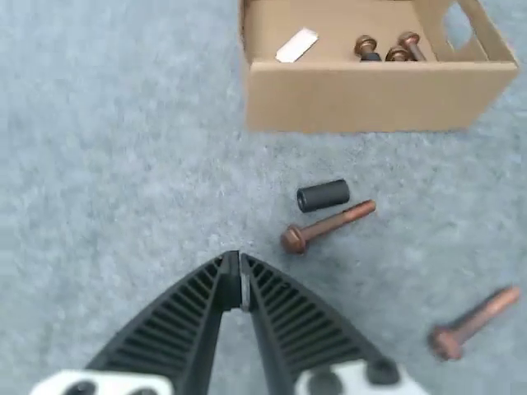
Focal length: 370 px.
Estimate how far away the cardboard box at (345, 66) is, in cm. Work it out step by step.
Actual size ≈ 18.7 cm
Opposite edges: (245, 66), (517, 66)
Apparent size = 517 - 245 = 272 px
Depth = focal length · actual size / apparent size = 370 · 18.7 / 272 = 25.4 cm
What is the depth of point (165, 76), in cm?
32.8
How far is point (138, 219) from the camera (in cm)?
25.7
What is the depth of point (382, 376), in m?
0.073
